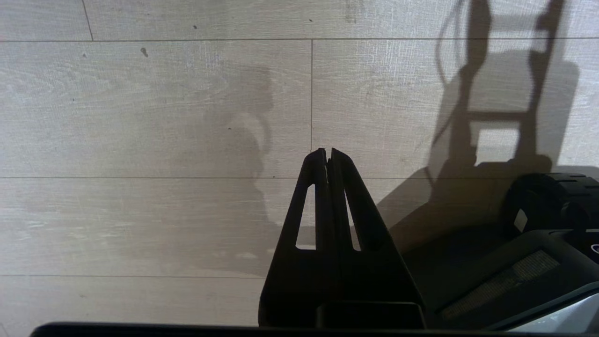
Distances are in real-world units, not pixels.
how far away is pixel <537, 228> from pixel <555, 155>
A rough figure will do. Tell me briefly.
Around 0.13 meters, point to point.
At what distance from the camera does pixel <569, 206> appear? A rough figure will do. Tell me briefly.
It's roughly 0.35 meters from the lens.
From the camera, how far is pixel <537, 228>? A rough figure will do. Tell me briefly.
Estimated at 0.39 meters.
